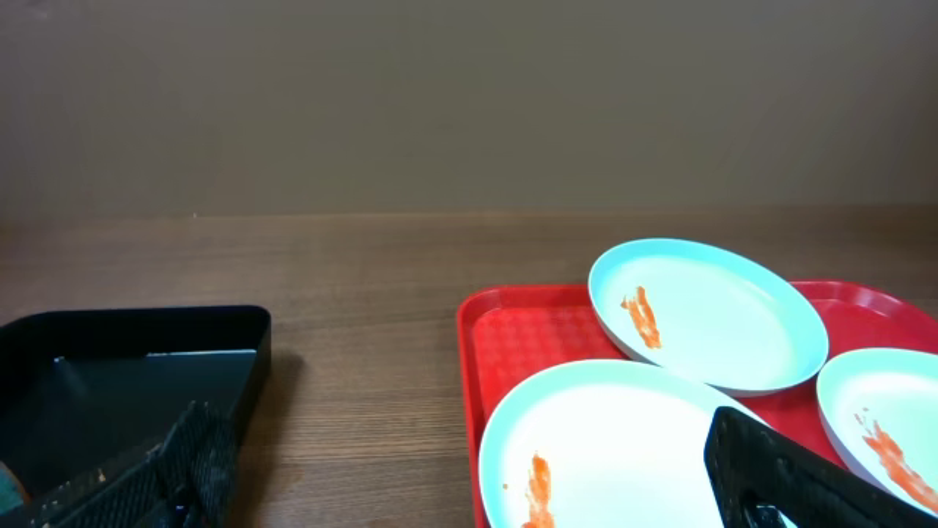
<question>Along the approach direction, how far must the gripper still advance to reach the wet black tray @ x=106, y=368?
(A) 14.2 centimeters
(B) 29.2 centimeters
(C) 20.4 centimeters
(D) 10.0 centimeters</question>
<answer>(C)</answer>
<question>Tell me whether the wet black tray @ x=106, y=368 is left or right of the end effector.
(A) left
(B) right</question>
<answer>(A)</answer>
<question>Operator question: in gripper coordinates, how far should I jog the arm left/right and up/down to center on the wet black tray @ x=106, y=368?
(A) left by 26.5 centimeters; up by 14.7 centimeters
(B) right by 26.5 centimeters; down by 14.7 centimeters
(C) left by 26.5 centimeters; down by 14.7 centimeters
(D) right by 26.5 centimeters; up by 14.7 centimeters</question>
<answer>(C)</answer>
